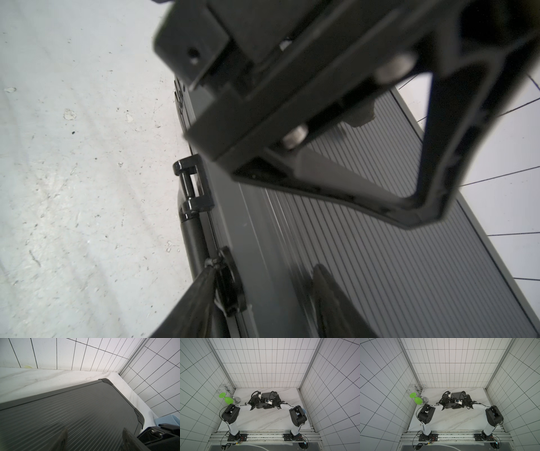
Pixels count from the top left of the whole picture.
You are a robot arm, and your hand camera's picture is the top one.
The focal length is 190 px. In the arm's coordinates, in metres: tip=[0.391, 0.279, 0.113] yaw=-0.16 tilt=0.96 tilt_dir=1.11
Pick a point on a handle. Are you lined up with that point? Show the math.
Handle: pixel (191, 237)
Going straight down, the gripper lands at: (274, 278)
Offset right in the picture ≈ -0.039 m
Offset up in the picture ≈ 0.022 m
Picture right, in the arm's axes = (cos(yaw), sin(yaw)) = (cos(-0.16), sin(-0.16)) = (0.987, -0.159)
Picture up, in the arm's axes = (-sin(yaw), cos(yaw)) = (0.159, 0.987)
Move = offset right * picture right + offset up * picture up = -0.039 * (0.987, -0.159) + 0.022 * (0.159, 0.987) = (-0.035, 0.028) m
Goal = tip + move = (0.391, 0.279) + (-0.035, 0.028) = (0.356, 0.307) m
Length of the move = sqrt((-0.035)^2 + 0.028^2) = 0.045 m
Lined up (within 0.02 m)? 0.045 >= 0.02, so no
